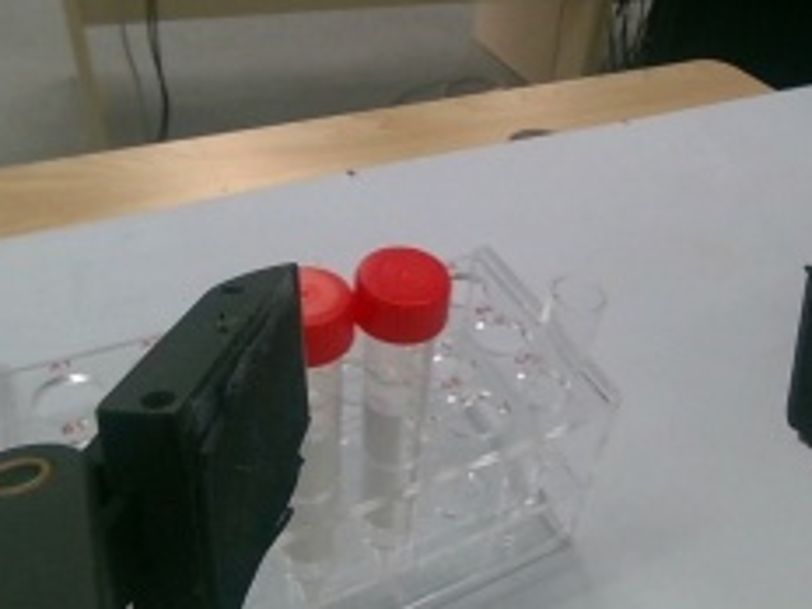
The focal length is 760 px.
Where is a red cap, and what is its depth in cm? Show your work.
Position in the image: (404, 278)
Edges: (404, 250), (404, 344)
Span in pixels = 344 − 250 = 94 px
Physical span ≈ 2.1 cm
Distance from the camera = focal length × physical span / span in pixels = 760 × 2.1 / 94 = 17.0 cm
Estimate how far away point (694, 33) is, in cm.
143.7
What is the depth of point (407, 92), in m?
2.049
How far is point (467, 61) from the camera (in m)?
2.264
